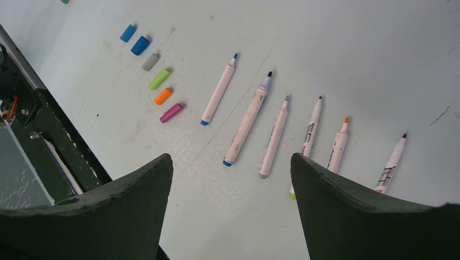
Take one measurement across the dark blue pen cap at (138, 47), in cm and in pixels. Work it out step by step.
True span ≈ 3.3 cm
Edge pixels: (134, 54), (146, 38)
Span in the image = √((146 − 134)² + (54 − 38)²) = 20 px
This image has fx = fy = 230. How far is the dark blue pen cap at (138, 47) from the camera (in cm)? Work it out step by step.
Depth = focal length × true span ÷ span in the image = 230 × 3.3 ÷ 20 = 38.0 cm
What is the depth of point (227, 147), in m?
0.33
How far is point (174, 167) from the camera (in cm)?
36.3
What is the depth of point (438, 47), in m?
0.25
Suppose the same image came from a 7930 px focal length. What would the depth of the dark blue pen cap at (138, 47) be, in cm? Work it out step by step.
Depth = focal length × true span ÷ span in the image = 7930 × 3.3 ÷ 20 = 1308.5 cm
